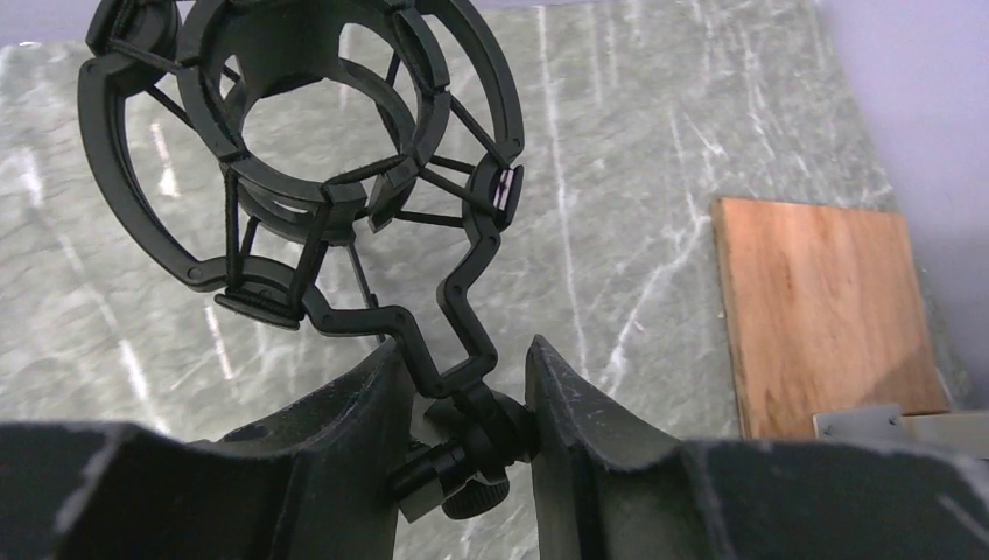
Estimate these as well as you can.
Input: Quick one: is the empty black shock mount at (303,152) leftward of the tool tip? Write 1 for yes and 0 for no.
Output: 1
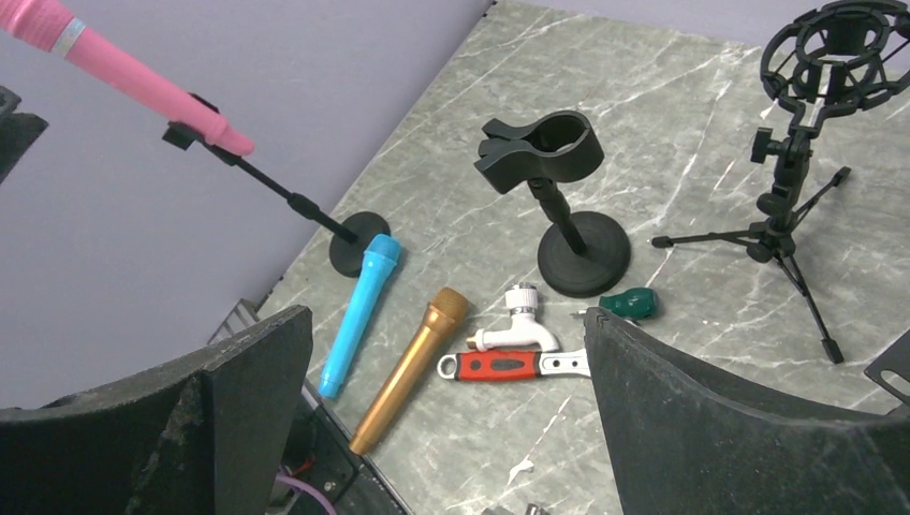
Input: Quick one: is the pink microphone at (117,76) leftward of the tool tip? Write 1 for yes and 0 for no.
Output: 1
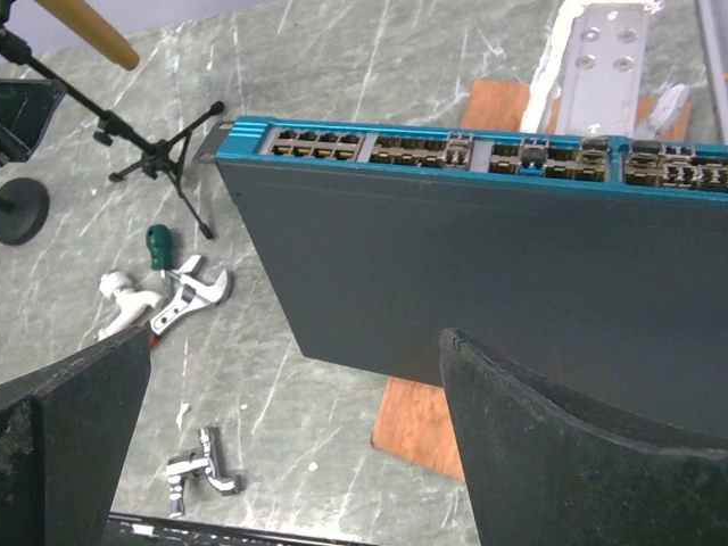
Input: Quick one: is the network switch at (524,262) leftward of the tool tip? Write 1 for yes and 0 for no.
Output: 0
